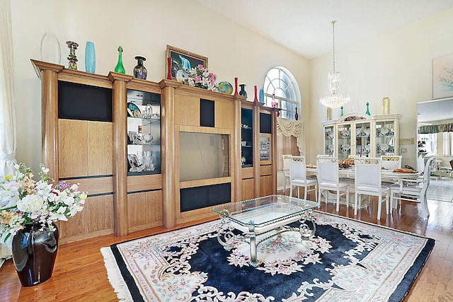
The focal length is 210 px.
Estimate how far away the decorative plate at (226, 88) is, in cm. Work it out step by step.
Edge pixels: (217, 88), (233, 88)
Physical span ≈ 28.5 cm
Apparent span = 233 - 217 = 16 px
Depth = focal length · physical span / apparent span = 210 · 28.5 / 16 = 374.1 cm
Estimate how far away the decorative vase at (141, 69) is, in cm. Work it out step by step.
Edge pixels: (142, 56), (139, 79)
Physical span ≈ 32.7 cm
Apparent span = √((142 - 139)² + (79 - 56)²) = 23 px
Depth = focal length · physical span / apparent span = 210 · 32.7 / 23 = 298.6 cm
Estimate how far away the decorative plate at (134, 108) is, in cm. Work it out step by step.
Edge pixels: (133, 102), (133, 116)
Physical span ≈ 20.2 cm
Apparent span = 116 - 102 = 14 px
Depth = focal length · physical span / apparent span = 210 · 20.2 / 14 = 303.0 cm
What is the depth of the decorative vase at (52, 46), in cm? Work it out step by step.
Edge pixels: (51, 32), (51, 63)
Physical span ≈ 35.9 cm
Apparent span = 63 - 32 = 31 px
Depth = focal length · physical span / apparent span = 210 · 35.9 / 31 = 243.2 cm
